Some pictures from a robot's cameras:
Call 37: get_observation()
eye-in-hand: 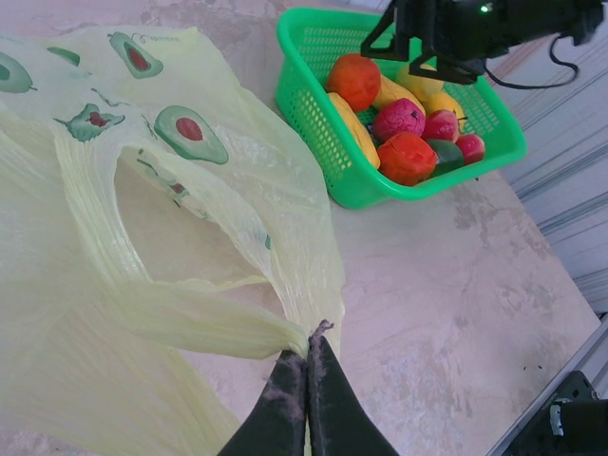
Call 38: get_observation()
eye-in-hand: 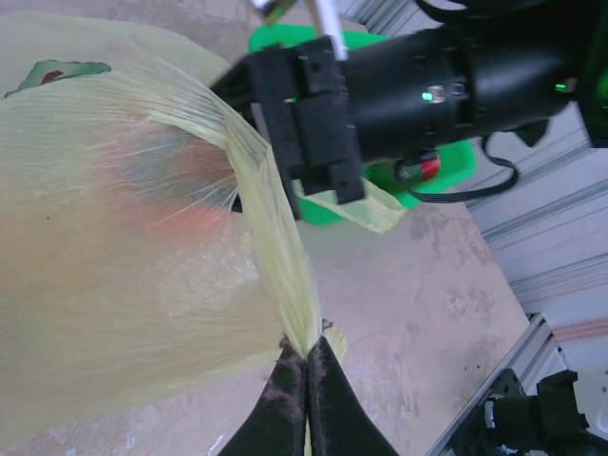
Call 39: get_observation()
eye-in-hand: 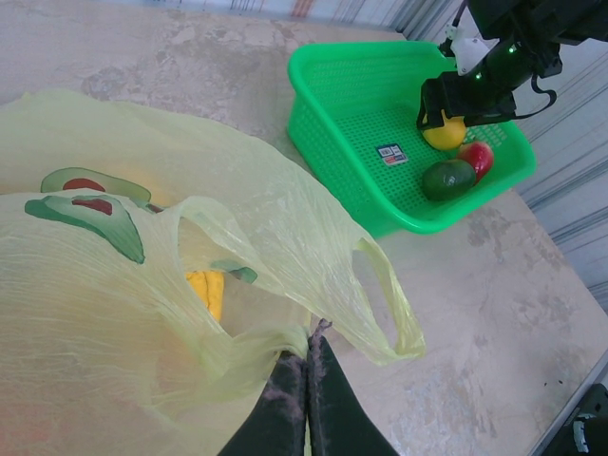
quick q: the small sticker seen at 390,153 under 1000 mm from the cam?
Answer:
yes
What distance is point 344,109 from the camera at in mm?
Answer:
554 mm
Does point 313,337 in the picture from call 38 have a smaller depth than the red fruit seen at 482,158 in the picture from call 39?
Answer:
yes
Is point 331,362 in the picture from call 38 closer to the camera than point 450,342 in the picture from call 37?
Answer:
yes
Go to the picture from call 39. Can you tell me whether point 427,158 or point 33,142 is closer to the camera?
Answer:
point 33,142
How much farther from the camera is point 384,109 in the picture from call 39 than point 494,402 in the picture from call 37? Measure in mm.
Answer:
190 mm
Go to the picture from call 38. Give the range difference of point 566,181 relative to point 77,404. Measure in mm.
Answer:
404 mm
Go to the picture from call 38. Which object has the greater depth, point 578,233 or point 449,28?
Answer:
point 578,233
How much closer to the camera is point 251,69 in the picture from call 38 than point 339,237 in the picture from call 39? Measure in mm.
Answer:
164 mm
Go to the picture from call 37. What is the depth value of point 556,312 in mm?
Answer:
563 mm
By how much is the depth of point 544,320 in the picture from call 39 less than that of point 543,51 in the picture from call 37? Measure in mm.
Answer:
111 mm
